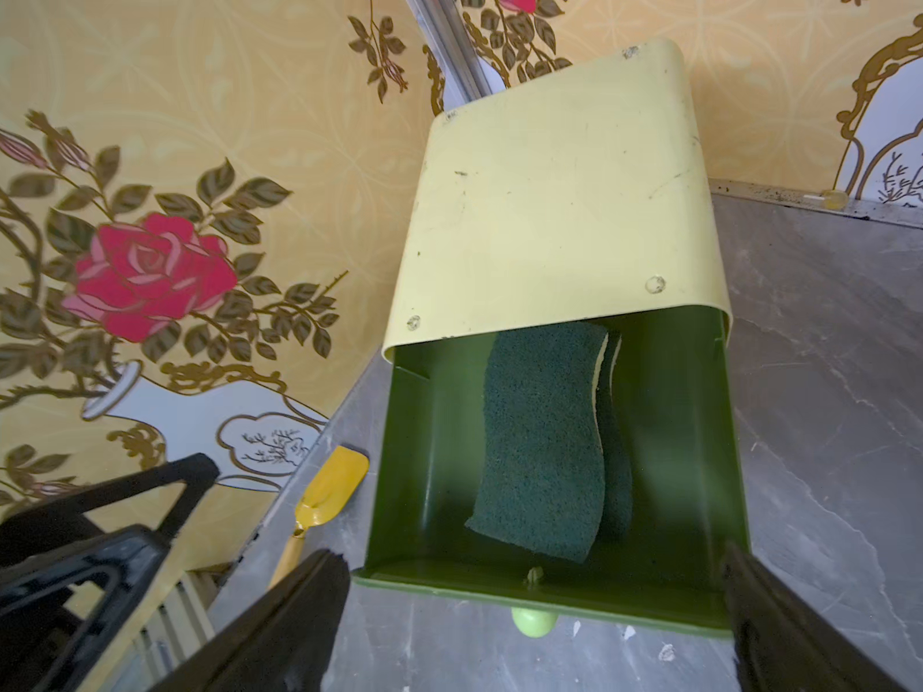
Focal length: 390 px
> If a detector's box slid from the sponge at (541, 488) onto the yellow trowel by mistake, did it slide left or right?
left
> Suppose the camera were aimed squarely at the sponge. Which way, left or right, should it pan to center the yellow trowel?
left
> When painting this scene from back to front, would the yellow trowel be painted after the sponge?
no
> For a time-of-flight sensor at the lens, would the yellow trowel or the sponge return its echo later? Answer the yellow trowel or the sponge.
the yellow trowel
